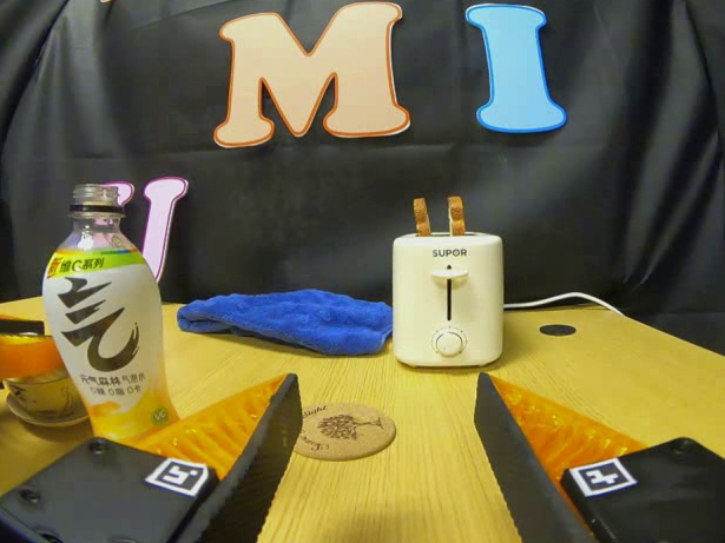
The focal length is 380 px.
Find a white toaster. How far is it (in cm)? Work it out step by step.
Location: (445, 265)
Edge pixels: (391, 299), (502, 299)
Apparent size = 502 − 391 = 111 px
True size ≈ 13.1 cm
Depth = focal length × true size ÷ apparent size = 380 × 13.1 ÷ 111 = 44.8 cm
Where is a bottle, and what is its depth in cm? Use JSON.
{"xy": [104, 316], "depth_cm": 14.0}
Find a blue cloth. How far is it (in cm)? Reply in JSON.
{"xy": [324, 322], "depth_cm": 50.9}
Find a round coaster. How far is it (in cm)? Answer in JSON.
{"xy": [344, 428], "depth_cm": 28.4}
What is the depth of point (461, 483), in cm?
20.1
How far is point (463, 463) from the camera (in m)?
0.23
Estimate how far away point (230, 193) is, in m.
0.74
